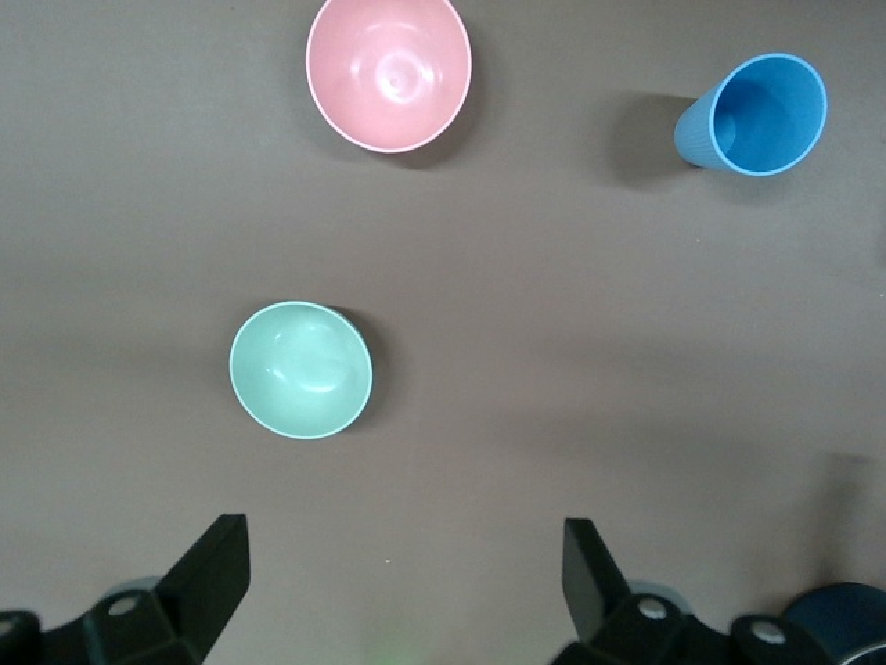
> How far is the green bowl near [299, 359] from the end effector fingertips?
approximately 16.3 inches
